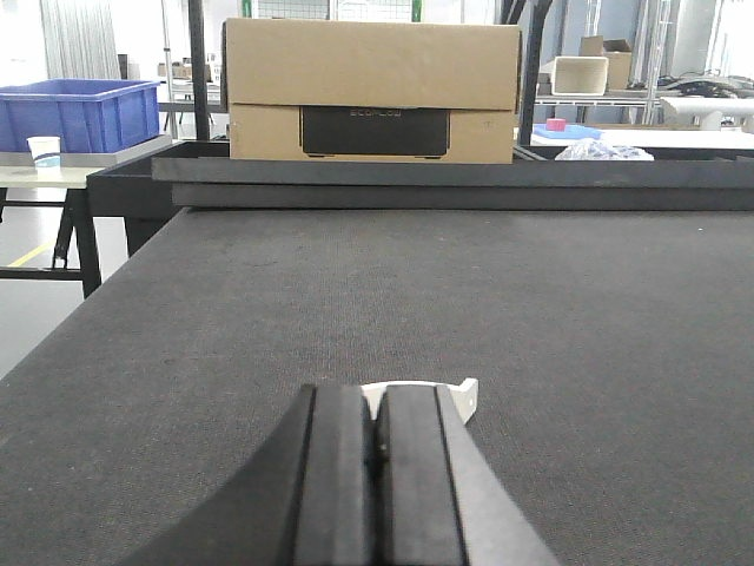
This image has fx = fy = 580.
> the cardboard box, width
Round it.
21 centimetres.
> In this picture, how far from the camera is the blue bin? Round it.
139 centimetres.
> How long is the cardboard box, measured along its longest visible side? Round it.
46 centimetres.
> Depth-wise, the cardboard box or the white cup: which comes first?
The cardboard box.
